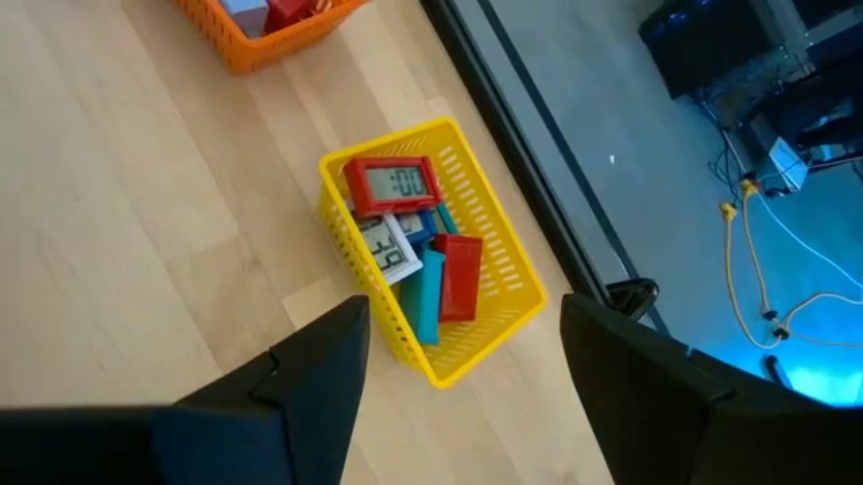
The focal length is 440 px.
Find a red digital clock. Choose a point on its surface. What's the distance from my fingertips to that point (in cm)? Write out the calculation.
Where the fingertips would meet: at (472, 314), depth ≈ 10.9 cm
Red digital clock: at (394, 187), depth ≈ 28.1 cm
Ahead = object depth - fingertip depth = 28.1 - 10.9 = 17.2 cm
Right of the fingertips ≈ -3.3 cm
Down from the fingertips ≈ -5.2 cm
Straight-line distance = √(ahead² + right² + down²) = √(17.2² + (-3.3)² + (-5.2)²) = 18.3 cm
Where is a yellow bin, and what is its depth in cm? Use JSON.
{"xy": [514, 297], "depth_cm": 32.6}
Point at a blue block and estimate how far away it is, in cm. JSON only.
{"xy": [421, 284], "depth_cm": 29.2}
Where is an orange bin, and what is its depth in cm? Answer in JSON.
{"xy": [247, 53], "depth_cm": 26.1}
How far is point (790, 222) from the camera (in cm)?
282.7
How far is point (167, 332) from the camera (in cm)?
24.1
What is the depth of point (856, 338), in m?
2.866
